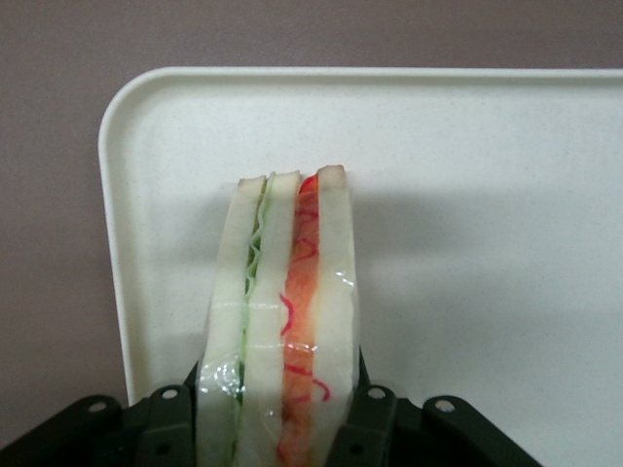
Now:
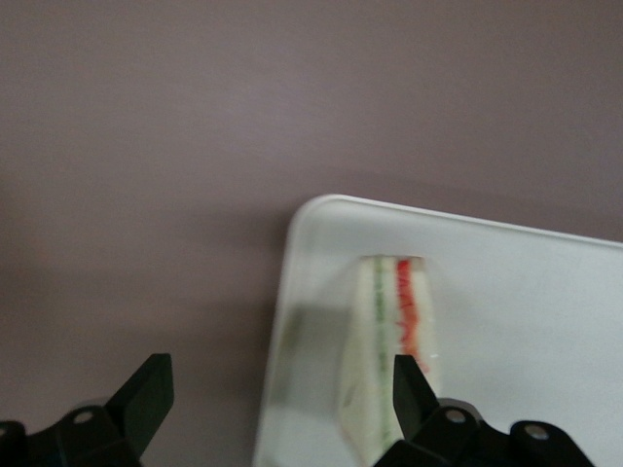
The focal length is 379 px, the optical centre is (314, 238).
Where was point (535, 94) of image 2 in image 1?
out of view
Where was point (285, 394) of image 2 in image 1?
hidden
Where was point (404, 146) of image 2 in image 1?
out of view
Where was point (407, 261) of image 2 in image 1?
[316, 175]
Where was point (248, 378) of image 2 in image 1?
hidden
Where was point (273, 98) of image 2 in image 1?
out of view
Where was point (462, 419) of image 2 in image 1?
on the gripper
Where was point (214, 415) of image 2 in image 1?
out of view
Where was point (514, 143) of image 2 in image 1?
out of view
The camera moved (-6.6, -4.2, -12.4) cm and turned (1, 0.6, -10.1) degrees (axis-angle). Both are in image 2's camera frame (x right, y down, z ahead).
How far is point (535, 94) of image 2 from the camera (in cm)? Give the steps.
Same point in image 1: out of view, so can't triangulate
Depth ~ 27.7 cm
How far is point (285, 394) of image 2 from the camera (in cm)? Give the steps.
Same point in image 1: hidden, so can't triangulate
Depth ~ 31.5 cm
